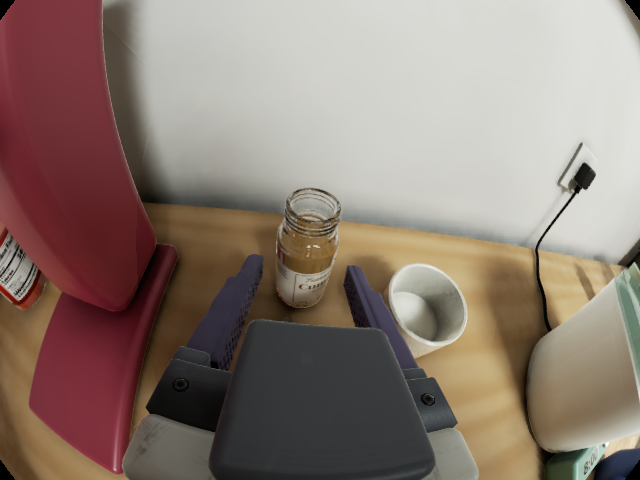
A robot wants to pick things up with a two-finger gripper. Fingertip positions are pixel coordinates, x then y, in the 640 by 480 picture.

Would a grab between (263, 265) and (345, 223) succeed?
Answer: Yes

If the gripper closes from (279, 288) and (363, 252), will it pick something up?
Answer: No

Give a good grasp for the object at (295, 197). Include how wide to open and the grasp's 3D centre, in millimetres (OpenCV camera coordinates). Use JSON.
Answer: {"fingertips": [[261, 234], [354, 250]], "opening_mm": 65, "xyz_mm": [-8, 2, 157]}

